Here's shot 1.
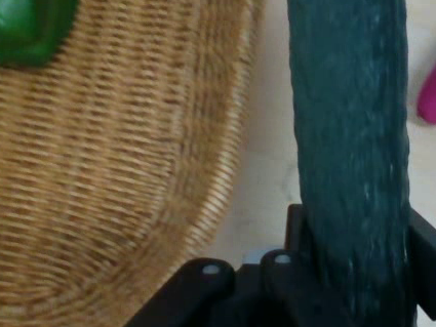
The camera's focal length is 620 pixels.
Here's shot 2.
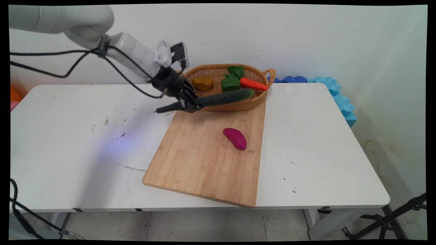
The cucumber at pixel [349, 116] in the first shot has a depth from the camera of 15.7 centimeters.
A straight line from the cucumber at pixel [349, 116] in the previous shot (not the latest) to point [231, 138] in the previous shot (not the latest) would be 10.2 centimeters long.
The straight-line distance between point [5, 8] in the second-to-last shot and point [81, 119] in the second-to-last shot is 7.0 centimeters.
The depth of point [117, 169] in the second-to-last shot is 33.5 centimeters.
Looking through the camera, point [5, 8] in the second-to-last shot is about 30.3 centimeters away.
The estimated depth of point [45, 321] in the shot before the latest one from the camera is 31.8 centimeters.
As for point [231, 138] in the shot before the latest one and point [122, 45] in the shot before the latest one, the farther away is point [122, 45] in the shot before the latest one.
